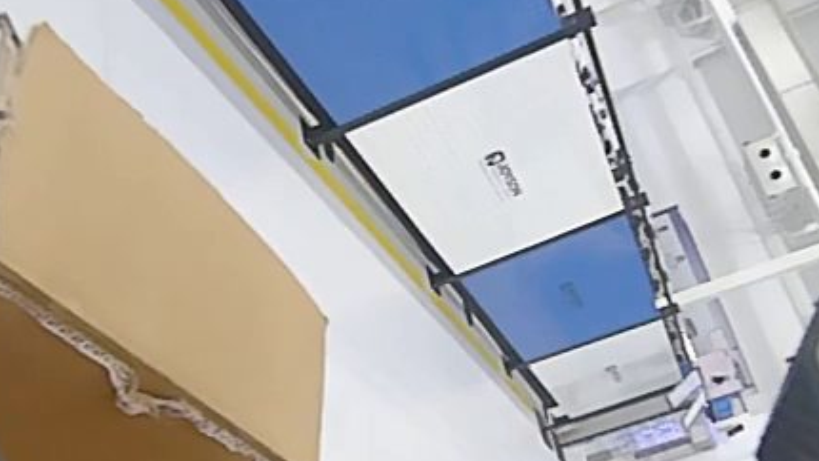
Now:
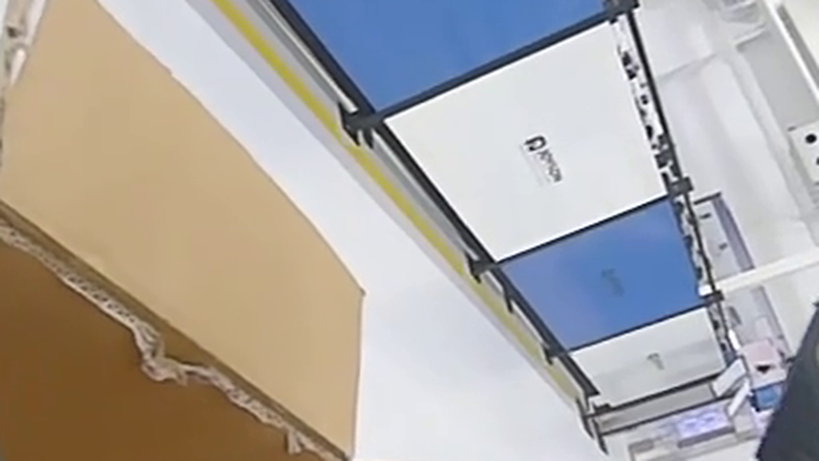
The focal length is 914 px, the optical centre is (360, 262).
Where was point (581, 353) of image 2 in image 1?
[541, 365]
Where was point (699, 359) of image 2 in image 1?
[656, 371]
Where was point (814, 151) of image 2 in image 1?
[768, 166]
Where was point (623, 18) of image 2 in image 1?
[581, 35]
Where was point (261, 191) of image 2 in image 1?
[224, 220]
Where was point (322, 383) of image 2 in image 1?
[288, 410]
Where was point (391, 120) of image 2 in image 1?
[352, 135]
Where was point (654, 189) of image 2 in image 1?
[611, 203]
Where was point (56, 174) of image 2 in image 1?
[36, 221]
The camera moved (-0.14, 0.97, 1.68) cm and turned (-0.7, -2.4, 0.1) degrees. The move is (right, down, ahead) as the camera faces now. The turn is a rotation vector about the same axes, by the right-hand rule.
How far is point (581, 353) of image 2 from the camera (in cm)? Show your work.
Same point in image 1: (541, 365)
Lens distortion: small
With the camera's turn undone = (541, 365) rotated by (0.7, 2.4, -0.1) degrees = (581, 354)
Disparity in y = 354 − 353 = 1 px, too small to triangulate
Depth by eye ≈ 510.8 cm
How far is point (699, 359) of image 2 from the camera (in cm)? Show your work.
Same point in image 1: (656, 371)
Lens distortion: small
With the camera's turn undone = (656, 371) rotated by (0.7, 2.4, -0.1) degrees = (699, 361)
Disparity in y = 361 − 359 = 2 px, too small to triangulate
Depth by eye ≈ 530.3 cm
